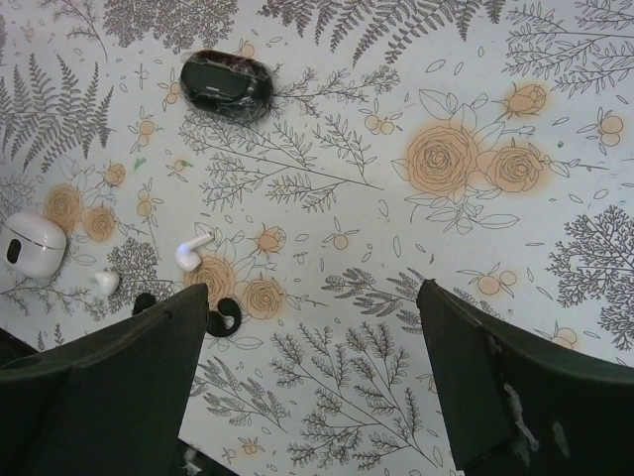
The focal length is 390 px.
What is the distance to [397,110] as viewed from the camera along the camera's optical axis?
23.9 cm

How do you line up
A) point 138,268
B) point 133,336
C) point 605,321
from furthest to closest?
point 138,268
point 605,321
point 133,336

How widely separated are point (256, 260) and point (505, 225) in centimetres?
15.4

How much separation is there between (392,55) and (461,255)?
5.14 inches

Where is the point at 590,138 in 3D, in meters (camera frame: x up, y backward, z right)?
(0.056, -0.208, 0.148)

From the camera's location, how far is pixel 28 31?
332mm

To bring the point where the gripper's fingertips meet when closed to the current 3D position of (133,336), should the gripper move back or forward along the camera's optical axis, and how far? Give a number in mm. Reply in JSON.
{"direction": "back", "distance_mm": 57}

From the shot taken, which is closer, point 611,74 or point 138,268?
point 611,74

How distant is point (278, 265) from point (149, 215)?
0.359 ft

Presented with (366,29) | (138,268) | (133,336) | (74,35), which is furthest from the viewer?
(74,35)

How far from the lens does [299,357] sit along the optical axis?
24.8 centimetres

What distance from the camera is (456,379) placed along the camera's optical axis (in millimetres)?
112

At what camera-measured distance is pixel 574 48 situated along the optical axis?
0.21m

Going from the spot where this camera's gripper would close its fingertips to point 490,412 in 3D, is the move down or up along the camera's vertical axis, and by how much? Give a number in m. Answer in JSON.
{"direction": "down", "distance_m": 0.020}

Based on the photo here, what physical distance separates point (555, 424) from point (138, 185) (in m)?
0.29

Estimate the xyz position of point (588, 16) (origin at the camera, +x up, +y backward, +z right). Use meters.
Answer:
(0.124, -0.212, 0.149)

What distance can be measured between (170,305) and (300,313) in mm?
139

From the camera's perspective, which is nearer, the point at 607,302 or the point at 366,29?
the point at 607,302

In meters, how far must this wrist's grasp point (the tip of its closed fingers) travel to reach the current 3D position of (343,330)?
0.10

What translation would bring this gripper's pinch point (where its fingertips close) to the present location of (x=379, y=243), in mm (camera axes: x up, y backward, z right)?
(18, -88, 39)

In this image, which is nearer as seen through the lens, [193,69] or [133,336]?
[133,336]

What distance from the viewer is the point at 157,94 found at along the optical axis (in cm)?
29.0

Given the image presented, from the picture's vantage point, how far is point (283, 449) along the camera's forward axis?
0.811 feet

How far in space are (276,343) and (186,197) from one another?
121 millimetres

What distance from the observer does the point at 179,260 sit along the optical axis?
26.3 cm

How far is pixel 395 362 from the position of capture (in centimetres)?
23.1

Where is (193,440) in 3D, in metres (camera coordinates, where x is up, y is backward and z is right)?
(-0.136, -0.266, -0.085)
